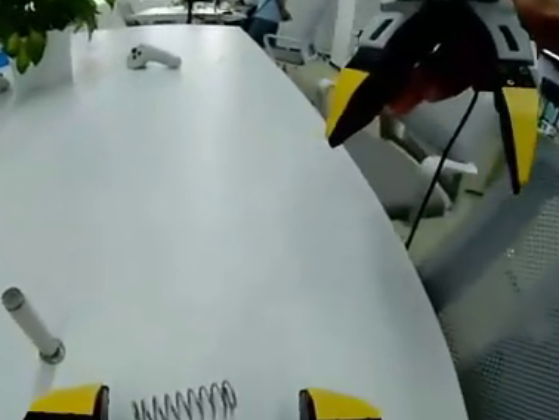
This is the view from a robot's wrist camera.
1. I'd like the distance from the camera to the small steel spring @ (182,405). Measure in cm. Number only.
13.2
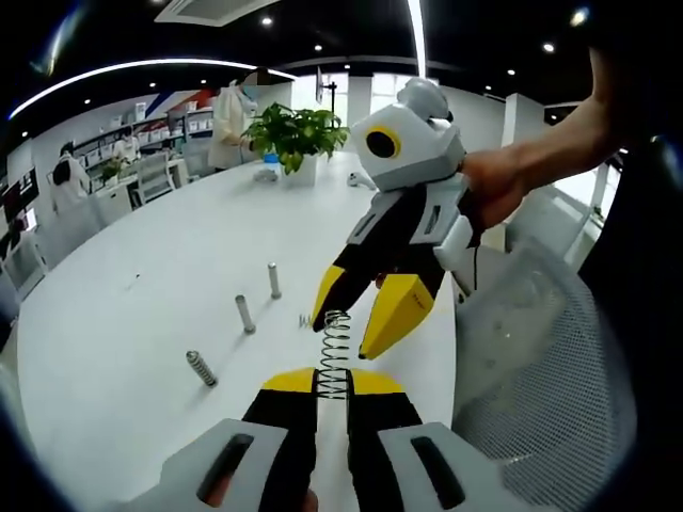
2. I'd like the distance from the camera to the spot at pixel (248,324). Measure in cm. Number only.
26.3
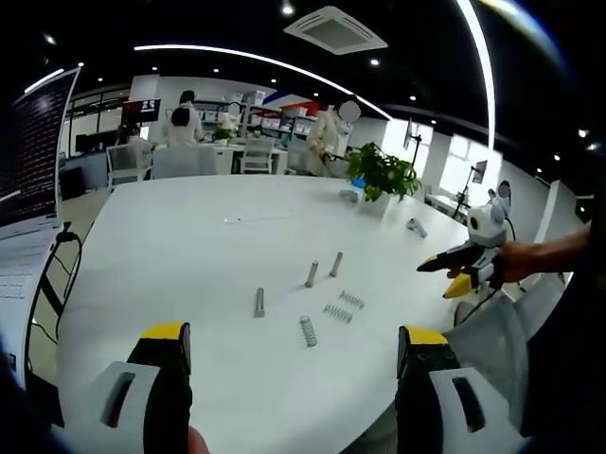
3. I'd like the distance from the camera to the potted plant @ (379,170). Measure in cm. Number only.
81.7
